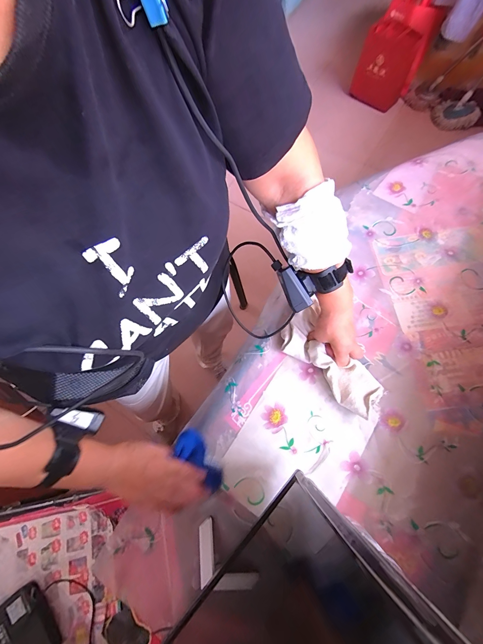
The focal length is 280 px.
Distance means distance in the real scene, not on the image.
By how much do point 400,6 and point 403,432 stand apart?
2252mm

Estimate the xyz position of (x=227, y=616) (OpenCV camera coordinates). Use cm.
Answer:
(-2.1, 43.7, 41.5)

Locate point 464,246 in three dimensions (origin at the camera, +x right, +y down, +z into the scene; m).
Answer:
(0.469, -0.159, 0.589)

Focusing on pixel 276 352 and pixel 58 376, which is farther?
pixel 276 352

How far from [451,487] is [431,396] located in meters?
0.139

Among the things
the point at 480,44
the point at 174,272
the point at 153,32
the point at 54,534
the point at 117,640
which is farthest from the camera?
the point at 480,44

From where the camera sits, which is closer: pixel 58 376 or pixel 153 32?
pixel 153 32

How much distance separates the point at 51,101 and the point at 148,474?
18.02 inches

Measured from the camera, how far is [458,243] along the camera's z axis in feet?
1.953

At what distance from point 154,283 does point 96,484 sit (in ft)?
1.123

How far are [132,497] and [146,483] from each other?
2.7 centimetres

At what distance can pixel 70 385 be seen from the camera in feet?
1.368

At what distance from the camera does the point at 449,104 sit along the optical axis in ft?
5.700

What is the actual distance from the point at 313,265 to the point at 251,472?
347mm

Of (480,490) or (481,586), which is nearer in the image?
(481,586)

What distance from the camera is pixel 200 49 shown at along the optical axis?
0.188 meters

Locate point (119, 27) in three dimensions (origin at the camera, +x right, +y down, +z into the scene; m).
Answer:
(-0.064, -0.155, 0.147)

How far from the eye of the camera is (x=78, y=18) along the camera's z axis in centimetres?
13.5

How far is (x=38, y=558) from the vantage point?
0.446 metres

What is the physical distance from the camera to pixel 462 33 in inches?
60.03

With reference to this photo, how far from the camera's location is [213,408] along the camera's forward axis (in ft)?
1.693

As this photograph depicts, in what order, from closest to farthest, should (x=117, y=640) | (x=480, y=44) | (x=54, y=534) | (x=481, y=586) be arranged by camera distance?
(x=481, y=586)
(x=117, y=640)
(x=54, y=534)
(x=480, y=44)

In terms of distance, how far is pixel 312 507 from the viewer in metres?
0.439
